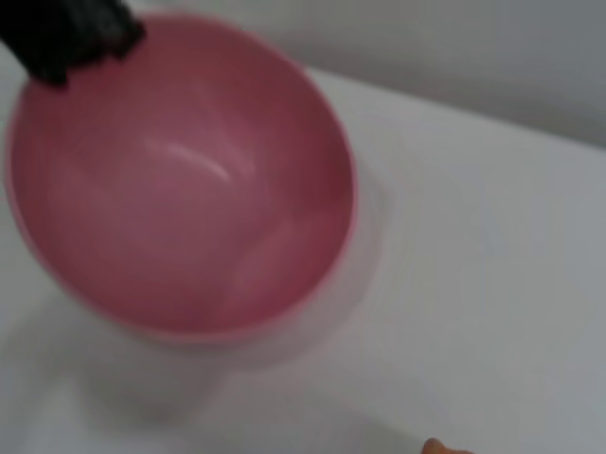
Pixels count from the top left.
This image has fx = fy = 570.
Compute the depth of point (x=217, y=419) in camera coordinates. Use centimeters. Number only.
26.2
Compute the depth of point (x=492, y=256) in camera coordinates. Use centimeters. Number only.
31.5
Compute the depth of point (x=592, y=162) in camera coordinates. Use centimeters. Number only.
35.9
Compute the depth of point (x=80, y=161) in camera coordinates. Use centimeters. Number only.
27.3
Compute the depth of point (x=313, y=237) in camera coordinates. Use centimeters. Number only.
30.0
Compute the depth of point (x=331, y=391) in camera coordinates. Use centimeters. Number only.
26.9
